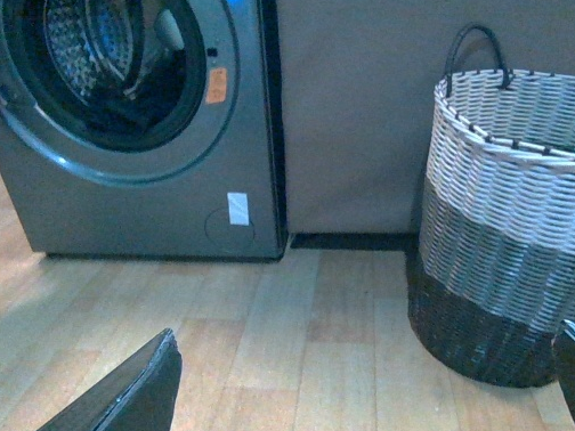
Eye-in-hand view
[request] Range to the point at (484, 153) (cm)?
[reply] 57.2
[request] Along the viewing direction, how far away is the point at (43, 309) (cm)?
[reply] 96.4
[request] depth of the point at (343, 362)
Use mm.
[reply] 786
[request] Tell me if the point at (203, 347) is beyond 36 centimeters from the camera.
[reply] Yes
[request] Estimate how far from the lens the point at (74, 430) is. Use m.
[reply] 0.071
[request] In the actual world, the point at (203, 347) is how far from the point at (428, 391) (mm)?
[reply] 407
